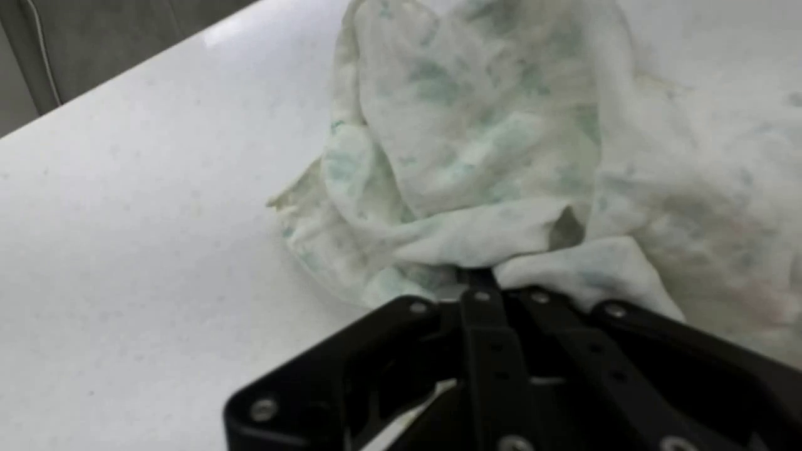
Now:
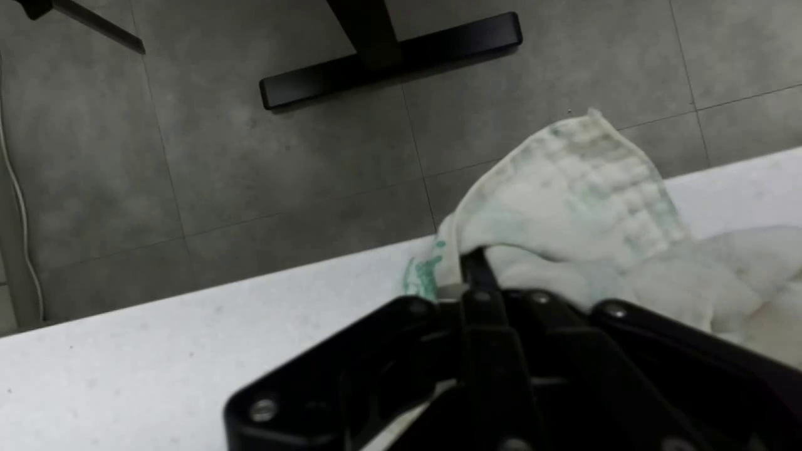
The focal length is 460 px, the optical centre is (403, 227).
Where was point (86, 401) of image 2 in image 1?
[110, 172]
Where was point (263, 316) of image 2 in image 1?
[255, 52]
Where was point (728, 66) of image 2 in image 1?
out of view
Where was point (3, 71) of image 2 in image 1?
[43, 29]
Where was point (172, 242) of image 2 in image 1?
hidden
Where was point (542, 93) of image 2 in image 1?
out of view
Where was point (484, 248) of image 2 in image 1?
moved
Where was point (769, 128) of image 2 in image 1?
out of view
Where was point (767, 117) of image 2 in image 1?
out of view
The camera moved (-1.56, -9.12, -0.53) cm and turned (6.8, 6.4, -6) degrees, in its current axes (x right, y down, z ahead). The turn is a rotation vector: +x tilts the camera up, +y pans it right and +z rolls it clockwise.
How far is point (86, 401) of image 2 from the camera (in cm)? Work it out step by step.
Match in image 1: (110, 172)
Lens distortion: small
Corrected for the turn = (110, 172) rotated by (-6.8, -6.4, 6) degrees = (41, 189)
Shift in y = 189 - 401 = -212 px
Pixels from centre = 189 - 227 = -38 px
Depth = (focal length * move down - pixels from centre * move ahead) / shift = (460 * (-9.12) - (-38) * (-0.53)) / (-212) = (-4195.2 - 20.14) / (-212) = -4215.34 / (-212) = 19.9 cm
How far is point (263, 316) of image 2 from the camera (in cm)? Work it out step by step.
Match in image 1: (255, 52)
Lens distortion: small
Corrected for the turn = (255, 52) rotated by (-6.8, -6.4, 6) degrees = (220, 89)
Shift in y = 89 - 316 = -227 px
Pixels from centre = 89 - 227 = -138 px
Depth = (focal length * move down - pixels from centre * move ahead) / shift = (460 * (-9.12) - (-138) * (-0.53)) / (-227) = (-4195.2 - 73.14) / (-227) = -4268.34 / (-227) = 18.8 cm
